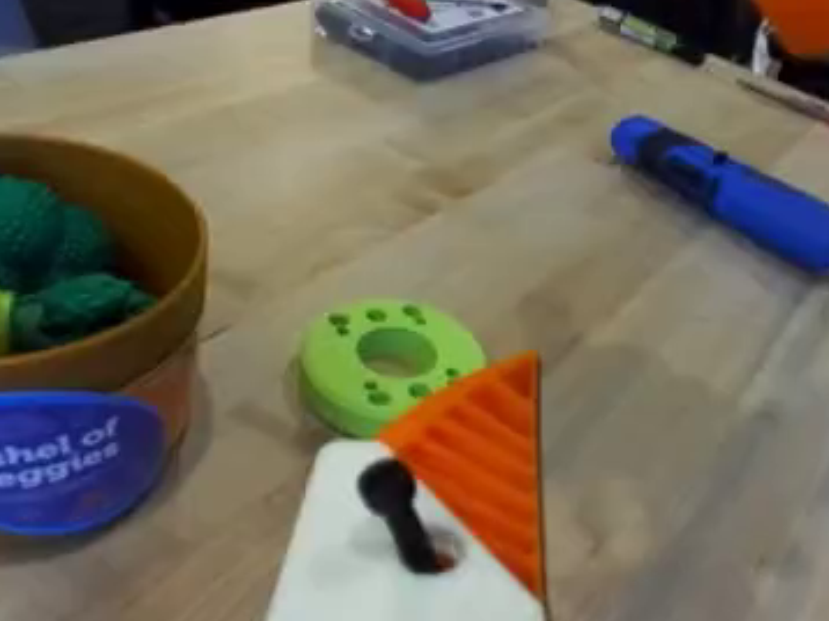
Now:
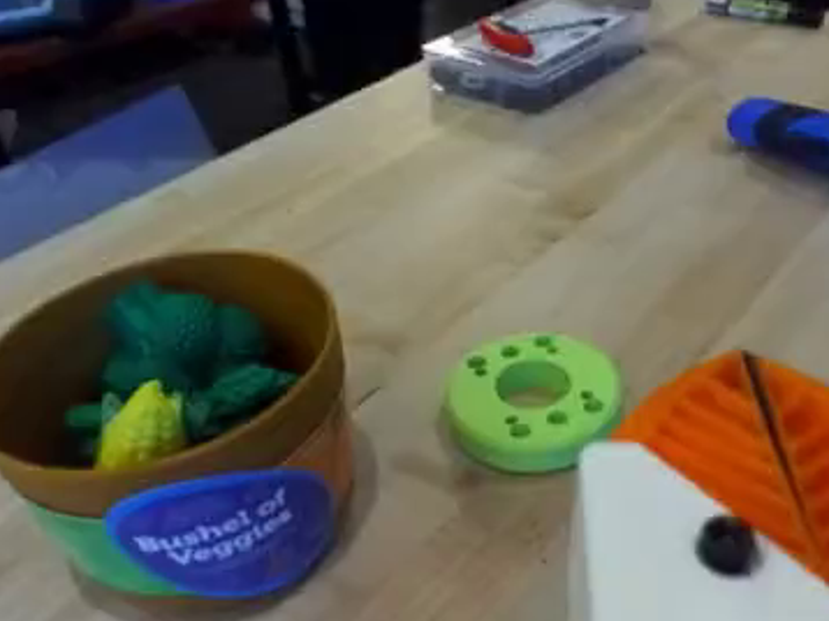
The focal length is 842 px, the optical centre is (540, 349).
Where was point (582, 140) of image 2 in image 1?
[467, 119]
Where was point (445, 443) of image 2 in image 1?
[292, 400]
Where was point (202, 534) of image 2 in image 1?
[10, 456]
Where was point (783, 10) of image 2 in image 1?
[670, 42]
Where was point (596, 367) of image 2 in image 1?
[464, 346]
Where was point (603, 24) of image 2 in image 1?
[501, 9]
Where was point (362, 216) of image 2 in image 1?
[223, 145]
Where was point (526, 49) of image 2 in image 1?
[423, 15]
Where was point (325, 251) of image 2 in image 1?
[181, 173]
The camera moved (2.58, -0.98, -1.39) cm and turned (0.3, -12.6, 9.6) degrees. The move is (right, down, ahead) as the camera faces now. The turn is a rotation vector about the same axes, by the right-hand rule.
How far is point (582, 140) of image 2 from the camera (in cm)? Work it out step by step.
Match in image 1: (467, 119)
Lens distortion: small
With the camera's turn undone = (467, 119) rotated by (-0.3, 12.6, -9.6) degrees = (615, 124)
Shift in x = 615 - 582 = 33 px
Pixels from centre = 615 - 540 = 75 px
Depth = (focal length · move right - pixels from centre · move ahead) / shift = (842 · 2.58 - 75 · (-1.39)) / 33 = (2172.36 - (-104.25)) / 33 = 2276.61 / 33 = 69.0 cm
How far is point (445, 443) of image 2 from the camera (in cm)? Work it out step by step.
Match in image 1: (292, 400)
Lens distortion: small
With the camera's turn undone = (292, 400) rotated by (-0.3, 12.6, -9.6) degrees = (495, 426)
Shift in x = 495 - 445 = 50 px
Pixels from centre = 495 - 540 = -45 px
Depth = (focal length · move right - pixels from centre · move ahead) / shift = (842 · 2.58 - (-45) · (-1.39)) / 50 = (2172.36 - 62.55) / 50 = 2109.81 / 50 = 42.2 cm
